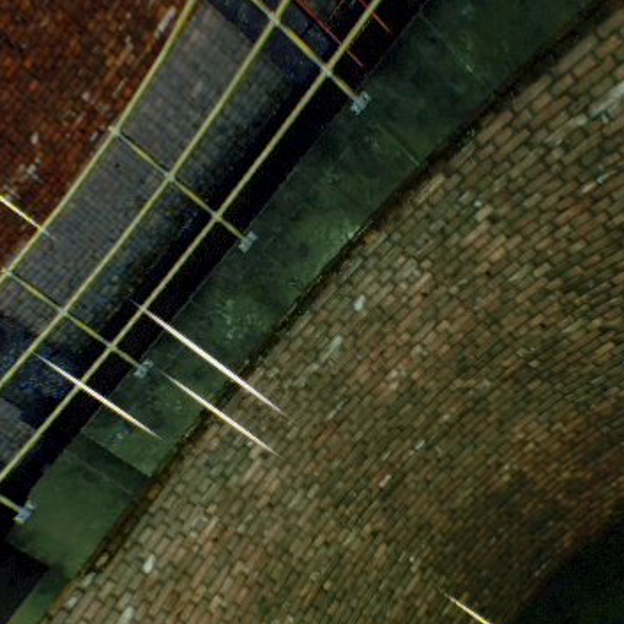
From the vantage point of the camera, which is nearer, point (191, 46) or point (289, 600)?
point (289, 600)

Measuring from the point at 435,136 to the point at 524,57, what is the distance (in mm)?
787

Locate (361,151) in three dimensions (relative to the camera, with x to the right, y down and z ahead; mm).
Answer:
(397, -1193, 4376)

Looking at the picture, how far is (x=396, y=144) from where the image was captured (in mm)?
4255

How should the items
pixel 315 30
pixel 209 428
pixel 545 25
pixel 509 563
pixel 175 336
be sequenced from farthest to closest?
pixel 315 30, pixel 509 563, pixel 209 428, pixel 175 336, pixel 545 25

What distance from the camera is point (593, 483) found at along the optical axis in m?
5.71

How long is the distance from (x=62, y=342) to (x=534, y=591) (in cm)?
691

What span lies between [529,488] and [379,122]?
13.4ft

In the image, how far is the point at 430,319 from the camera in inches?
207

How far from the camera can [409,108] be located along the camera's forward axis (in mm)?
4071

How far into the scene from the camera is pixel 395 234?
4994 millimetres

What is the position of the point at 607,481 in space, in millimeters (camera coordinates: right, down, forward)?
(3189, 1835, 5672)

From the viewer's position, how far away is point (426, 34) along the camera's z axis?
3722 millimetres

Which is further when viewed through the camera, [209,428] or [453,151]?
[209,428]

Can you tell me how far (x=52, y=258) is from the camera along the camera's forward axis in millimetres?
8174

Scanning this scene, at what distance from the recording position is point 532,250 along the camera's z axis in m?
4.71

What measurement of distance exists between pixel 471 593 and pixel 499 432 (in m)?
1.96

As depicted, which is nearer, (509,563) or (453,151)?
(453,151)

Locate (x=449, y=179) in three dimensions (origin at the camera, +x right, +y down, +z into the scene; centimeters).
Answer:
(114, -106, 462)

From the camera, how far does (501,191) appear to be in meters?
4.52

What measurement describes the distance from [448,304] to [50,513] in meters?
3.82

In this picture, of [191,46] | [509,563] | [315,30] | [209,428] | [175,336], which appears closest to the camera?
[175,336]

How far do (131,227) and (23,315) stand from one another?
4.10m
